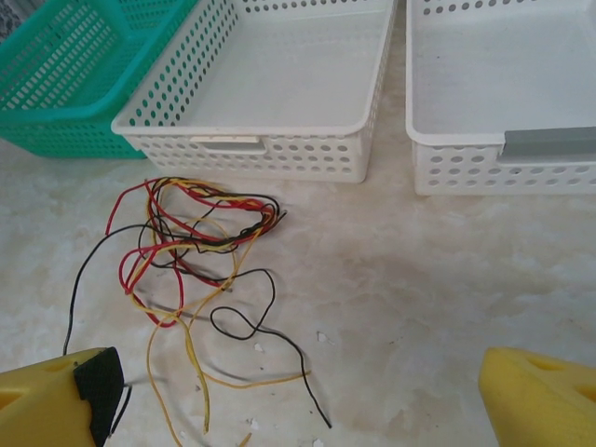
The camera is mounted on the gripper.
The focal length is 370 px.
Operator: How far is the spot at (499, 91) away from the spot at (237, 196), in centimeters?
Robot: approximately 29.2cm
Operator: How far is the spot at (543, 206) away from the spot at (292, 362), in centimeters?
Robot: approximately 24.0cm
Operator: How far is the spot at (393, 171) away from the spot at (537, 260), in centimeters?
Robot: approximately 14.3cm
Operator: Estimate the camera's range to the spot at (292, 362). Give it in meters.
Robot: approximately 0.278m
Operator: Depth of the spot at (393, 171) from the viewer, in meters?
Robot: approximately 0.354m
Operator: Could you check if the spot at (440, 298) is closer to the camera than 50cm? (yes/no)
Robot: yes
